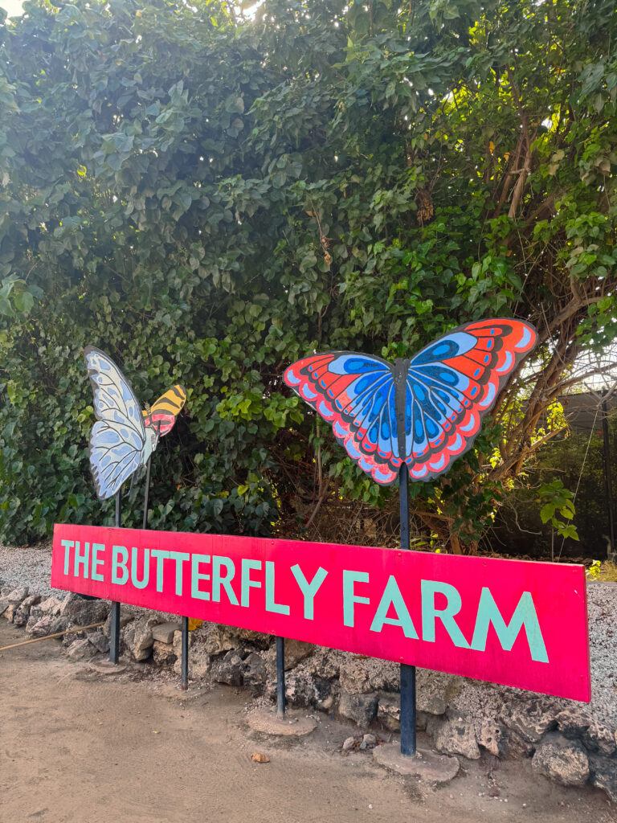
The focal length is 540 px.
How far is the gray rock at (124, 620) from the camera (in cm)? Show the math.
Opposite edges: (102, 631), (133, 608)
Real span ≈ 32.3 cm
Span in the image = sqrt((133 - 102)^2 + (631 - 608)^2) = 39 px
Depth = focal length * real span / span in the image = 540 * 32.3 / 39 = 447.2 cm
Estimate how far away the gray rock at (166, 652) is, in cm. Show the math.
Opposite edges: (160, 641), (160, 666)
Real span ≈ 18.6 cm
Span in the image = 666 - 641 = 25 px
Depth = focal length * real span / span in the image = 540 * 18.6 / 25 = 401.8 cm
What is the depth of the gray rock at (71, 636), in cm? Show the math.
Opposite edges: (62, 645), (82, 627)
Real span ≈ 21.9 cm
Span in the image = sqrt((82 - 62)^2 + (645 - 627)^2) = 27 px
Depth = focal length * real span / span in the image = 540 * 21.9 / 27 = 438.0 cm
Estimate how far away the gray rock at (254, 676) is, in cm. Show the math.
Opposite edges: (254, 652), (254, 694)
Real span ≈ 27.3 cm
Span in the image = 694 - 652 = 42 px
Depth = focal length * real span / span in the image = 540 * 27.3 / 42 = 351.0 cm
